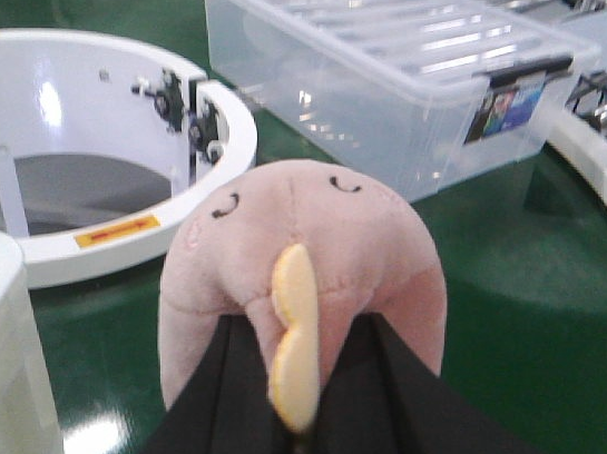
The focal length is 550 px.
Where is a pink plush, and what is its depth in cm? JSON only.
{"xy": [328, 225], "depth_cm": 11.6}
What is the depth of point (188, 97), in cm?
92.1
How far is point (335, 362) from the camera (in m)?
0.10
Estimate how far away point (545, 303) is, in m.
0.60
